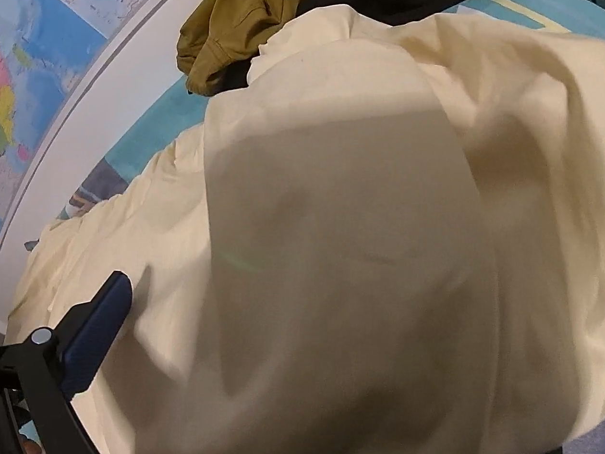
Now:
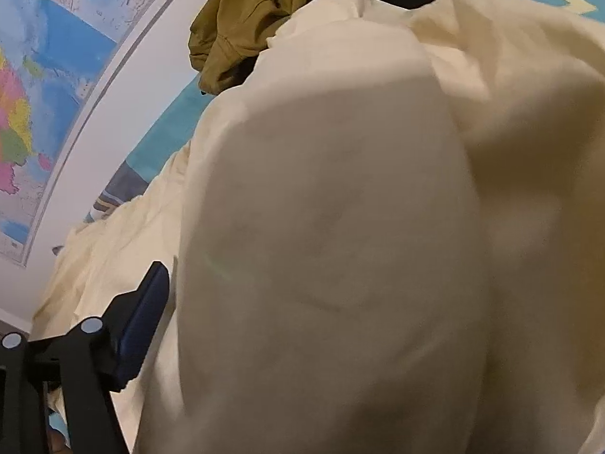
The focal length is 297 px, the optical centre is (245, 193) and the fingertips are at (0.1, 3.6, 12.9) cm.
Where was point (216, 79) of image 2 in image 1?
[204, 80]
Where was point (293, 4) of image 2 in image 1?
[283, 14]
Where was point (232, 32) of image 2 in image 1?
[224, 36]
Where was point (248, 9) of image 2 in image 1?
[240, 15]
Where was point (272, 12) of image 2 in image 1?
[263, 19]
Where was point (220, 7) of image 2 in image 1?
[213, 11]
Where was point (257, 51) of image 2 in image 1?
[247, 56]
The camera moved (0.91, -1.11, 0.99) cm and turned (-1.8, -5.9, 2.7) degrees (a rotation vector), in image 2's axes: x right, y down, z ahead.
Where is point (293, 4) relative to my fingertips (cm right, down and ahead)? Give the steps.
Match in image 1: (283, 14)
Lens distortion: too large to triangulate
Estimated depth ≈ 19.4 cm
Right of the camera ≈ 3.7 cm
Down from the camera ≈ -14.7 cm
Offset = (right, down, depth) − fingertips = (3.7, -14.7, 19.4) − (0.1, 3.6, 12.9) = (3.6, -18.3, 6.5) cm
Between the fingers? no
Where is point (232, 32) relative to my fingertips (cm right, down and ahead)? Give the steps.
Match in image 1: (224, 36)
Lens distortion: too large to triangulate
Estimated depth ≈ 22.2 cm
Right of the camera ≈ -1.1 cm
Down from the camera ≈ -13.5 cm
Offset = (right, down, depth) − fingertips = (-1.1, -13.5, 22.2) − (0.1, 3.6, 12.9) = (-1.2, -17.1, 9.3) cm
Between the fingers? no
